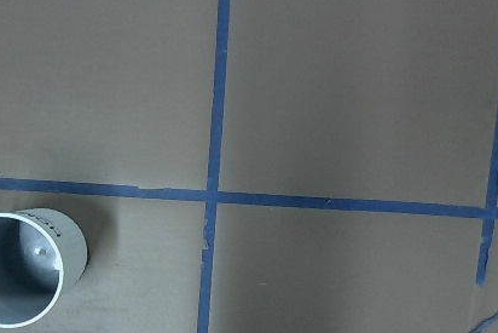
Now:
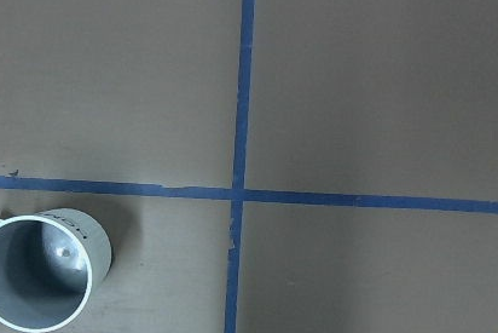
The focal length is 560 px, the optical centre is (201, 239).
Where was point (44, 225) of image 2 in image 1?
[20, 224]
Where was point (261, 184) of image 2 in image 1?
[235, 186]
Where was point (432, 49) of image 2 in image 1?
[400, 58]
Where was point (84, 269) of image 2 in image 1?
[58, 267]
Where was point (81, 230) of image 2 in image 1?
[55, 228]
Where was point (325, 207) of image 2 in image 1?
[297, 210]
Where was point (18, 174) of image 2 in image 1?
out of view
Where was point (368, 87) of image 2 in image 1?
[338, 94]
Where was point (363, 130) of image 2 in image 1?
[333, 135]
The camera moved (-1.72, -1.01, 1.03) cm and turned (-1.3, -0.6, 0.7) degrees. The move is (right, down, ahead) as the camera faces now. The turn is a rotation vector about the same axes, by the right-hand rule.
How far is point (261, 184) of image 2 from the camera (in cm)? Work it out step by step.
In image 1: (235, 186)
Lens distortion: small
Corrected for the turn = (235, 186) rotated by (1.3, 0.6, -0.7) degrees = (240, 173)
Disparity in x = 240 − 261 = -21 px
Pixels from centre = 240 − 201 = 39 px
Depth = (focal length × move right − pixels from centre × move ahead) / disparity = (560 × (-1.72) − 39 × 1.03) / (-21) = (-963.2 − 40.17) / (-21) = -1003.37 / (-21) = 47.8 cm
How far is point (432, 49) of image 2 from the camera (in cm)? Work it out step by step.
In image 1: (400, 58)
Lens distortion: small
Corrected for the turn = (400, 58) rotated by (1.3, 0.6, -0.7) degrees = (406, 41)
Disparity in x = 406 − 432 = -26 px
Pixels from centre = 406 − 201 = 205 px
Depth = (focal length × move right − pixels from centre × move ahead) / disparity = (560 × (-1.72) − 205 × 1.03) / (-26) = (-963.2 − 211.15) / (-26) = -1174.35 / (-26) = 45.2 cm
